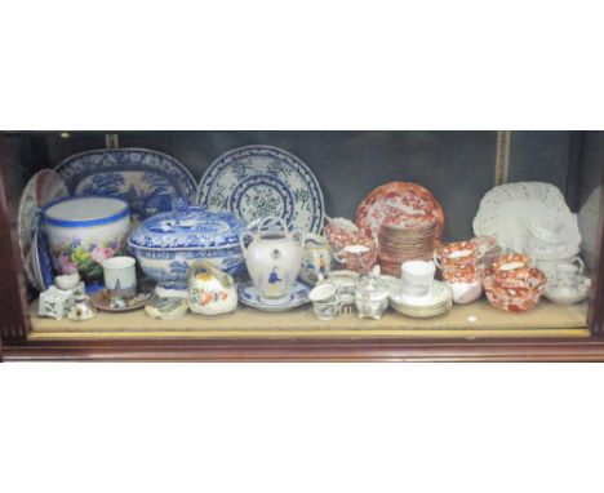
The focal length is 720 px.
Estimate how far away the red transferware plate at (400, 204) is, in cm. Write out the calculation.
Edge pixels: (355, 215), (444, 217)
Real size ≈ 19.4 cm
Size in pixels = √((444 - 355)² + (217 - 215)²) = 89 px
Distance from the camera = focal length × real size / size in pixels = 720 × 19.4 / 89 = 156.9 cm
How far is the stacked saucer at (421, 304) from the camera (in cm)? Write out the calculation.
Edge pixels: (389, 304), (452, 296)
Real size ≈ 11.8 cm
Size in pixels = √((452 - 389)² + (304 - 296)²) = 64 px
Distance from the camera = focal length × real size / size in pixels = 720 × 11.8 / 64 = 132.8 cm
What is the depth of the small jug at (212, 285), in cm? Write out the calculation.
Edge pixels: (209, 261), (209, 316)
Real size ≈ 10.3 cm
Size in pixels = 316 - 261 = 55 px
Distance from the camera = focal length × real size / size in pixels = 720 × 10.3 / 55 = 134.8 cm
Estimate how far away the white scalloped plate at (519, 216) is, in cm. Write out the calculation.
Edge pixels: (472, 220), (577, 221)
Real size ≈ 22.3 cm
Size in pixels = √((577 - 472)² + (221 - 220)²) = 105 px
Distance from the camera = focal length × real size / size in pixels = 720 × 22.3 / 105 = 152.9 cm
